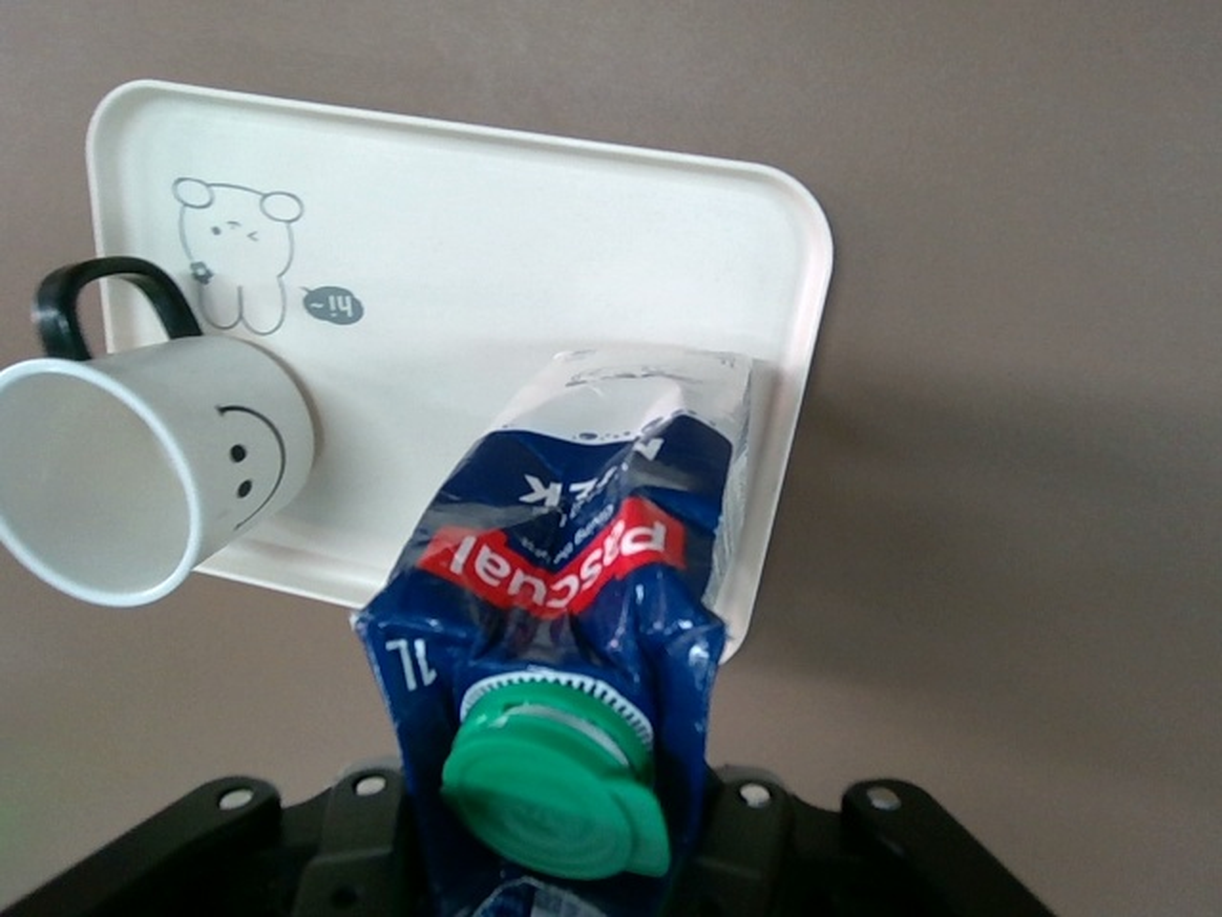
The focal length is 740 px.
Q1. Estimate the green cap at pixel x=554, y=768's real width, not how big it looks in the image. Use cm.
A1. 3.1 centimeters

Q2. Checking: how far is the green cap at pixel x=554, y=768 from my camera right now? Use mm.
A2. 98 millimeters

